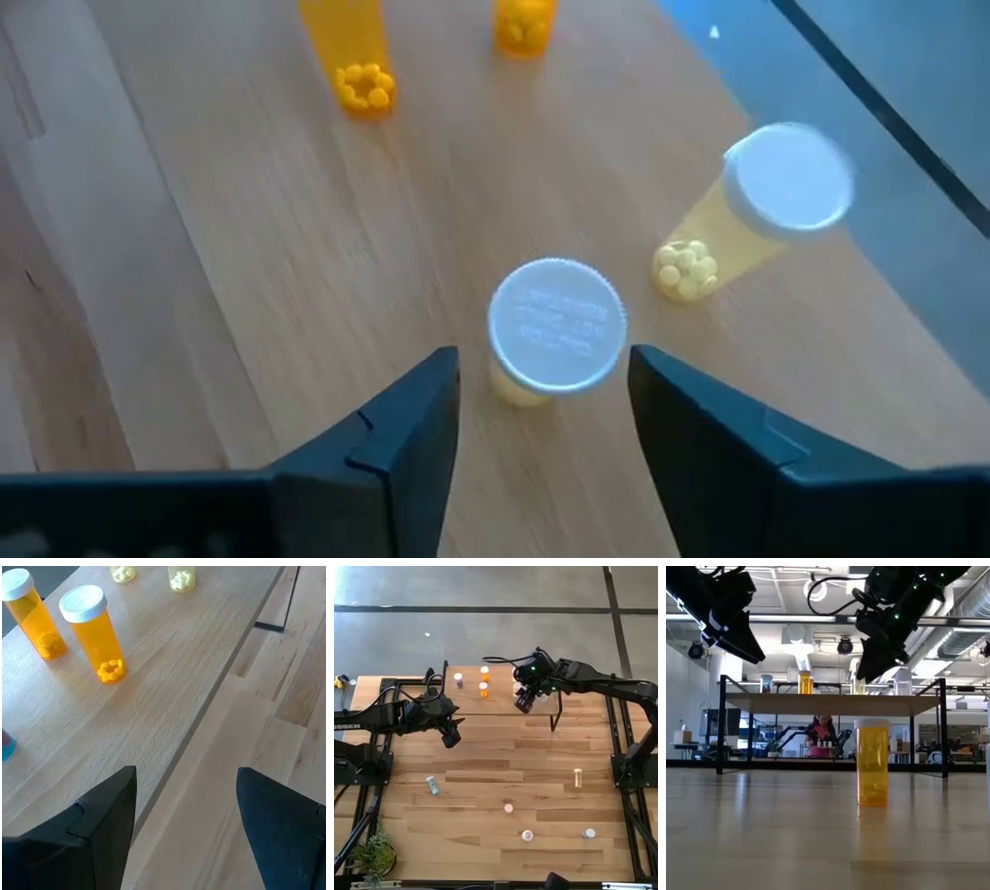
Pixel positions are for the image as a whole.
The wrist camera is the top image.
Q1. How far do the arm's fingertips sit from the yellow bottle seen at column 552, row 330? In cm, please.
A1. 1.5

